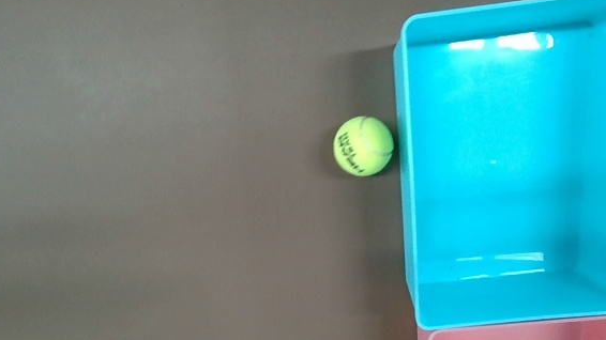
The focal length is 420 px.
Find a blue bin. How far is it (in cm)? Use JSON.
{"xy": [517, 94], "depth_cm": 48.3}
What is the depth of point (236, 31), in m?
0.474
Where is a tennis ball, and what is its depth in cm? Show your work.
Location: (363, 142)
Edges: (333, 146), (393, 146)
Span in pixels = 393 - 333 = 60 px
Real span ≈ 6.6 cm
Depth = focal length * real span / span in pixels = 420 * 6.6 / 60 = 46.2 cm
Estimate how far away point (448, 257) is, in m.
0.539
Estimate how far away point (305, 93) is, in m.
0.490
